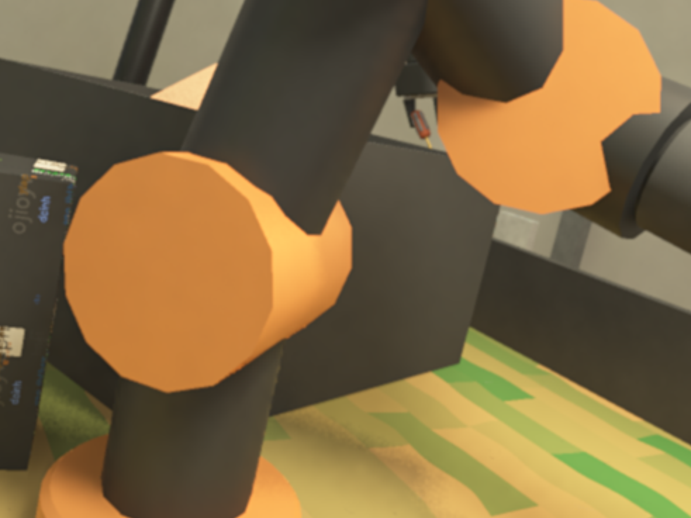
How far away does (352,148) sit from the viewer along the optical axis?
31.3 centimetres

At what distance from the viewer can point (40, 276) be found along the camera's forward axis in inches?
15.28

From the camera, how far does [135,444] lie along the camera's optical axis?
1.086 feet

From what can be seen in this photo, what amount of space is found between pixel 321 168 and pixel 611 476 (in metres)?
0.425

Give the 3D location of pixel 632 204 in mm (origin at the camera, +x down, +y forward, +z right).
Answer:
(-25, 331, 133)

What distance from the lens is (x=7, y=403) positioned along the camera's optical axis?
0.401 metres

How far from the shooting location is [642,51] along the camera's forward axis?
12.30 inches

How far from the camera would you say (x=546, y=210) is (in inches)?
13.13

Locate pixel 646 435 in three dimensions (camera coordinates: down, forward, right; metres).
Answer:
(0.170, 0.703, 0.292)

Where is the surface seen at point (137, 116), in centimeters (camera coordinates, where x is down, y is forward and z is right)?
(-9.8, 48.1, -14.3)

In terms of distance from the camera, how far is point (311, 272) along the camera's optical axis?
326mm

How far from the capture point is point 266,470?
408 mm

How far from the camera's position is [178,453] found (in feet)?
1.075

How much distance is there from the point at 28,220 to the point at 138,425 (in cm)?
13.2
